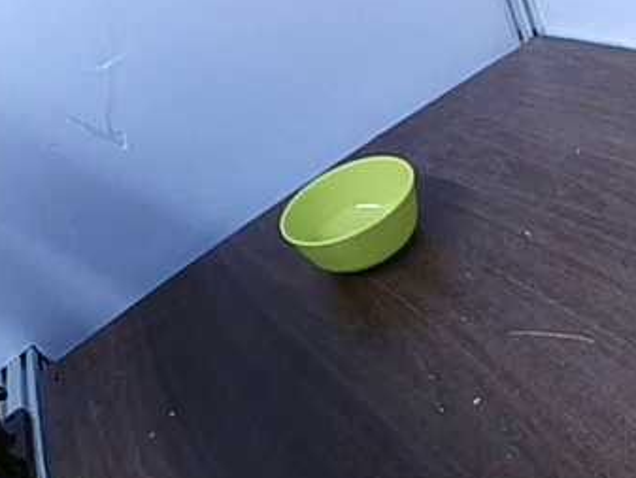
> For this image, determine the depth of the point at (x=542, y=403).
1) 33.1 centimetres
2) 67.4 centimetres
1)
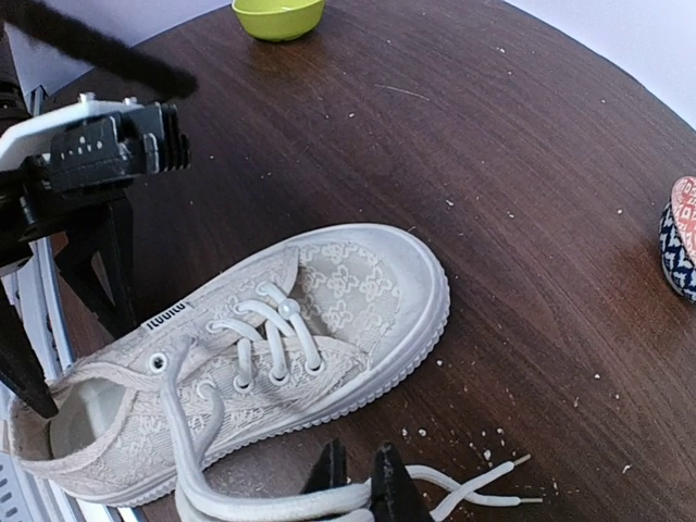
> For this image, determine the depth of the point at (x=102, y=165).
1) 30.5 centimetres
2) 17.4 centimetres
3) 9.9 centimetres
3)
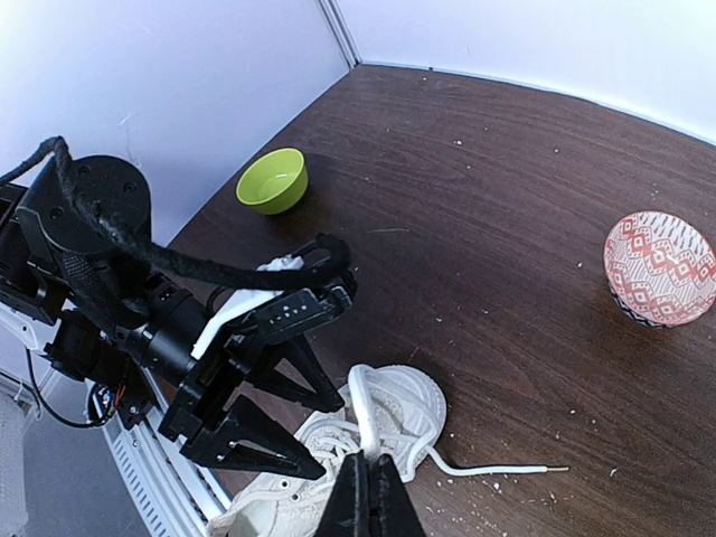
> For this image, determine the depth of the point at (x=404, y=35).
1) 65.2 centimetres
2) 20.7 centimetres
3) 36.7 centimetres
1)
